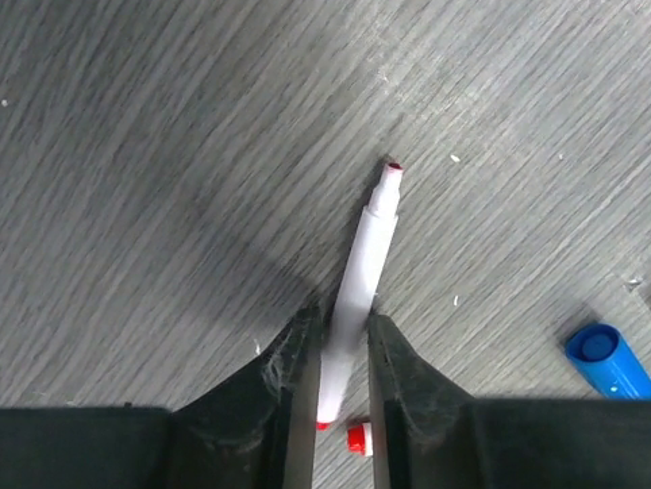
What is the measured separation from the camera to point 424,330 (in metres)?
0.15

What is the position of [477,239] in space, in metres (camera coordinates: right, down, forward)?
(0.041, -0.001, 0.142)

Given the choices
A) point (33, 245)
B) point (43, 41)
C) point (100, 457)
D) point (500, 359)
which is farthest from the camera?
point (500, 359)

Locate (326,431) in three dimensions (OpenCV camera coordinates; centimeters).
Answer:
(0.0, 6.0, 16.9)

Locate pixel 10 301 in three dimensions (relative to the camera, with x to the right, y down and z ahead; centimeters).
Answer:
(-8.2, 1.5, 14.0)

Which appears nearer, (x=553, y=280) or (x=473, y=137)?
(x=473, y=137)

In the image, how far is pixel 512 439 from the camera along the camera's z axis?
3.7cm

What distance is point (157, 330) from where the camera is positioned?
0.482 feet

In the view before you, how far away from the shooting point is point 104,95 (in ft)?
0.39

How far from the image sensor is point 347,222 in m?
0.14

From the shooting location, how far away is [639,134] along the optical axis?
0.431ft

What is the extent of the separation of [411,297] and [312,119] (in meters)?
0.06

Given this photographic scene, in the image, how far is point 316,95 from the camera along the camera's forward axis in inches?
4.78

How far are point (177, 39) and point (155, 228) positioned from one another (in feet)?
0.15

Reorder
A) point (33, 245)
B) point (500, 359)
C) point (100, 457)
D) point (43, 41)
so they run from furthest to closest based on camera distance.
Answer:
1. point (500, 359)
2. point (33, 245)
3. point (43, 41)
4. point (100, 457)

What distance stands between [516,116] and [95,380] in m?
0.14

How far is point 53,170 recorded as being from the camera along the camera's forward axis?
0.410 feet

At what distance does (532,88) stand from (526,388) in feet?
0.31

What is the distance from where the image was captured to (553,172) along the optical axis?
0.13 meters

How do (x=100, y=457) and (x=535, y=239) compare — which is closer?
(x=100, y=457)

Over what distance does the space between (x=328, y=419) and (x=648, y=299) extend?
0.10 meters

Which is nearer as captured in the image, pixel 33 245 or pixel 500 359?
pixel 33 245

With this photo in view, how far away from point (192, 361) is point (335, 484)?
0.07m
